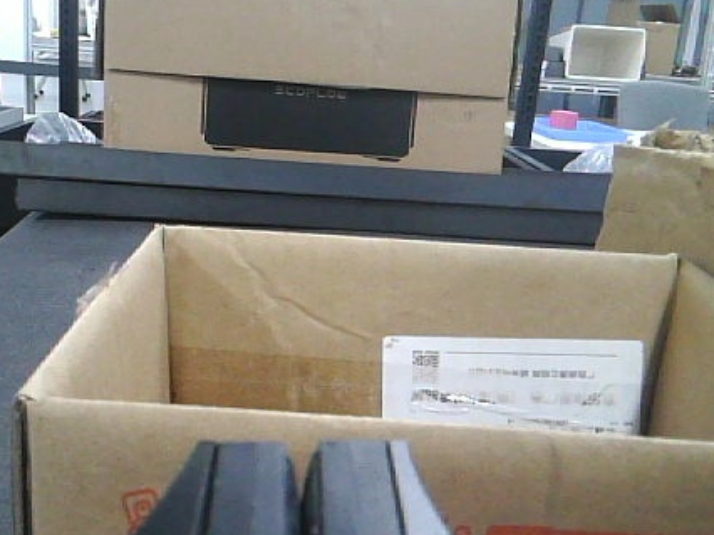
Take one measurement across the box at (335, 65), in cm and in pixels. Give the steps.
Actual size: about 46.8 cm
Edges: (103, 48), (509, 78)
Size in the image = sqrt((509 - 103)^2 + (78 - 48)^2) = 407 px
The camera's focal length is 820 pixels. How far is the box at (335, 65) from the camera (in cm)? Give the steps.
Distance = focal length * actual size / size in the image = 820 * 46.8 / 407 = 94.3 cm
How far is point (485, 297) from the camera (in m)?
0.338
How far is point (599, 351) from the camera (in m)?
0.334
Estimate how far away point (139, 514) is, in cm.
21.2
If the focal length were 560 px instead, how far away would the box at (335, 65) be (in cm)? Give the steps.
Distance = focal length * actual size / size in the image = 560 * 46.8 / 407 = 64.4 cm
